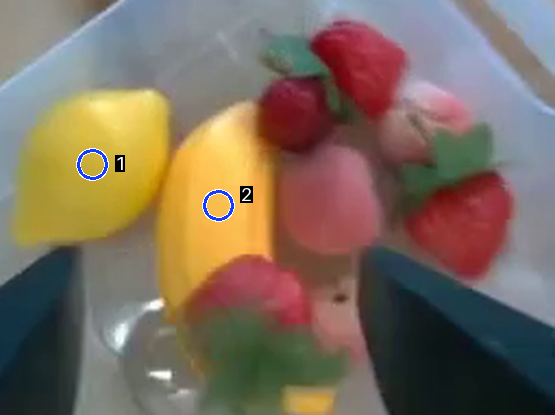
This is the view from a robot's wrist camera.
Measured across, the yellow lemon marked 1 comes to 0.046 metres.
